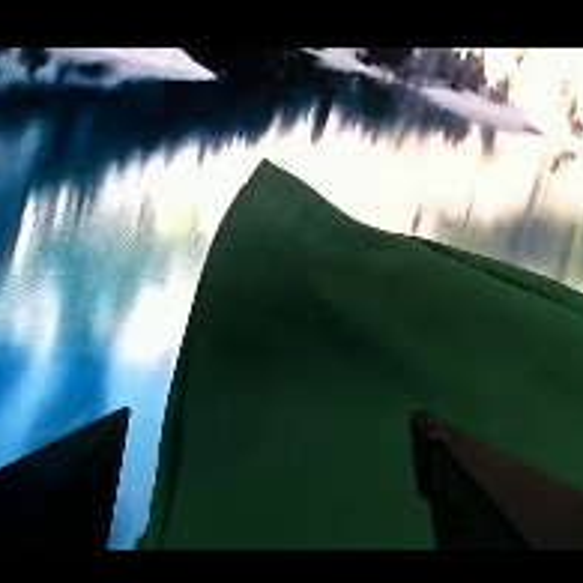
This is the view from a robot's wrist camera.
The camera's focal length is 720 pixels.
the spot at pixel (x=150, y=399) depth (from camera):
26.7 cm
the spot at pixel (x=37, y=237) depth (from camera):
24.4 cm
the spot at pixel (x=551, y=243) depth (from camera):
31.1 cm
the spot at pixel (x=85, y=240) depth (from camera):
25.0 cm
the spot at pixel (x=94, y=324) depth (from camera):
25.6 cm
the spot at pixel (x=324, y=67) depth (from camera):
26.8 cm
the spot at pixel (x=112, y=162) camera distance:
24.9 cm
